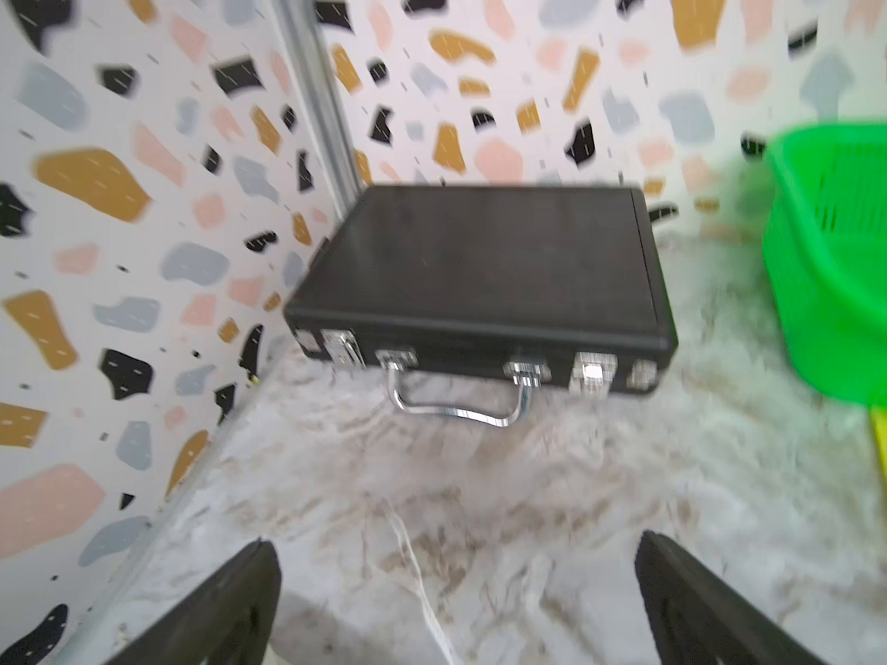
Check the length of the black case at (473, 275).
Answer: It's 28.4 cm long.
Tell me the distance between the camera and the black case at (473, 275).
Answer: Somewhere near 30.0 cm.
